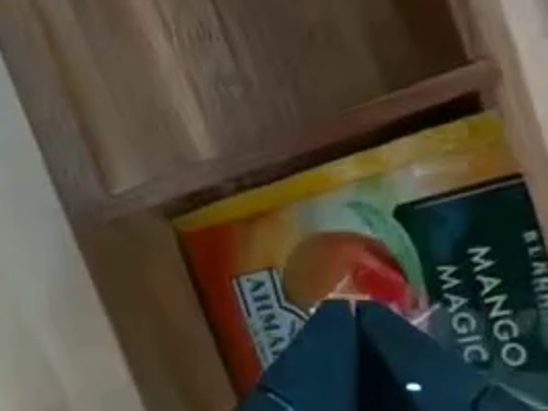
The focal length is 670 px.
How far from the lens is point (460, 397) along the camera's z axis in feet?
0.23

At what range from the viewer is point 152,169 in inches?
6.23

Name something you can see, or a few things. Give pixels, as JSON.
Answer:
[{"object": "yellow-orange sachet", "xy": [366, 288]}]

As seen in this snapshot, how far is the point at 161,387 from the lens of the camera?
0.16 m

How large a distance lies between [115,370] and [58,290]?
2.4 cm

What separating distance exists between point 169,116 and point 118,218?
0.03 metres

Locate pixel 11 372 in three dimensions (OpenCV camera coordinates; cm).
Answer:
(-6.4, 4.1, 16.5)

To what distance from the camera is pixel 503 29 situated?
0.15 meters

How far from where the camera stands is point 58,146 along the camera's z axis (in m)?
0.16

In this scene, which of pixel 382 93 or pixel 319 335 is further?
pixel 382 93

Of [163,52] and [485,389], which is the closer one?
[485,389]

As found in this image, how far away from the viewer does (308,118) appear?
154 millimetres

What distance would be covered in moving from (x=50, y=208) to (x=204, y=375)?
0.05 metres

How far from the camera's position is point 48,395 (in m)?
0.17

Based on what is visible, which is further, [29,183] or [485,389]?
[29,183]

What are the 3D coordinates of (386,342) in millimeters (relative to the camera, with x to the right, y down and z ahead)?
(15, 18, 87)

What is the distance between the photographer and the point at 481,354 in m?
0.13
